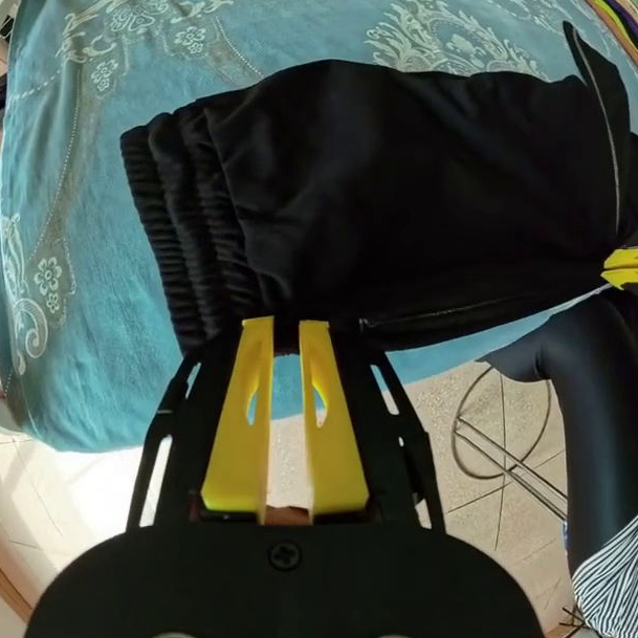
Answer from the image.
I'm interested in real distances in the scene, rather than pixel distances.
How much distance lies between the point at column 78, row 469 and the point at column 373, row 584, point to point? 118.9 centimetres
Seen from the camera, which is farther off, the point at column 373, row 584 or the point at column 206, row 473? The point at column 206, row 473
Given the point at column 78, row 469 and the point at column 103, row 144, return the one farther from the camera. The point at column 78, row 469
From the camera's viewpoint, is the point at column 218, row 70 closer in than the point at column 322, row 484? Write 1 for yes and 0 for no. 0
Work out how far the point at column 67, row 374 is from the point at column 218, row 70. 29.3 centimetres
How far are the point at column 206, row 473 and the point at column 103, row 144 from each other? 27.8 centimetres
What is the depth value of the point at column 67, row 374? 18.5 centimetres
